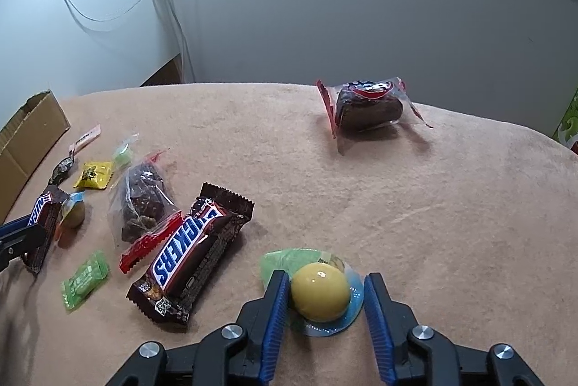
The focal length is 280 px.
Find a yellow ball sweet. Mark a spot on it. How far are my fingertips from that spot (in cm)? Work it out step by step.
Where the fingertips would meet: at (325, 286), depth ≈ 12.9 cm
Yellow ball sweet: at (319, 287), depth ≈ 11.2 cm
Forward = object depth − fingertip depth = 11.2 − 12.9 = -1.7 cm
Right of the fingertips ≈ -0.2 cm
Down from the fingertips ≈ -0.4 cm
Distance = √(forward² + right² + down²) = √((-1.7)² + (-0.2)² + (-0.4)²) = 1.8 cm
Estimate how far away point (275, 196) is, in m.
0.163
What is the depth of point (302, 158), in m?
0.180
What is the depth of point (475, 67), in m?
0.508
